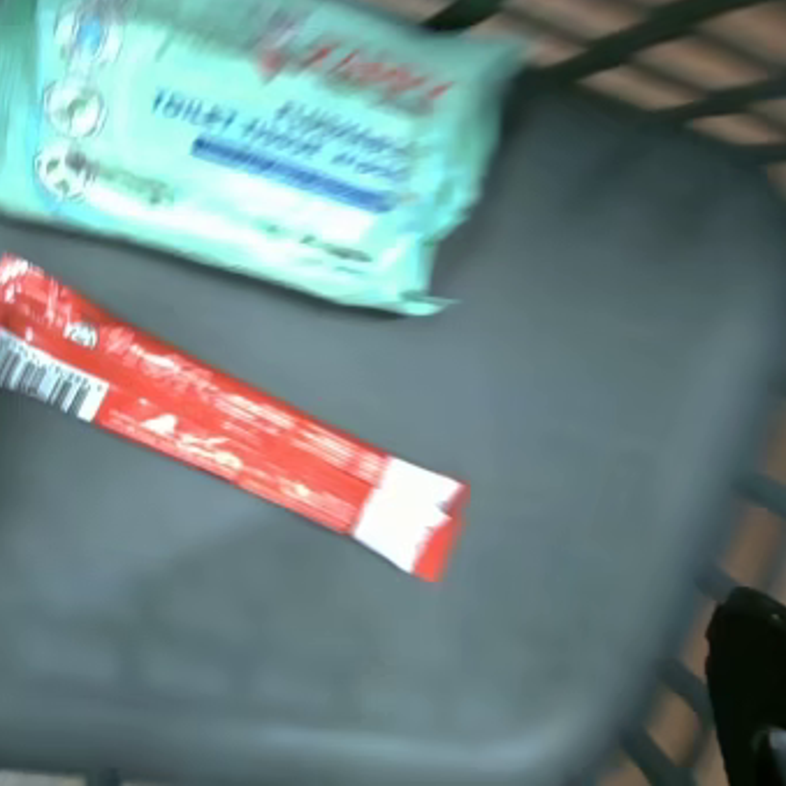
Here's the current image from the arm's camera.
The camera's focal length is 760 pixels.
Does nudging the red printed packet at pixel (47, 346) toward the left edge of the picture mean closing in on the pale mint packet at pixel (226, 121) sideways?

No

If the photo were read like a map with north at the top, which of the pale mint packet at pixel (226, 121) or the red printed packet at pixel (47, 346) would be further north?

The pale mint packet

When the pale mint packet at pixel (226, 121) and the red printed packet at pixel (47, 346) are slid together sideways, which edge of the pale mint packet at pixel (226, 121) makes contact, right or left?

Left

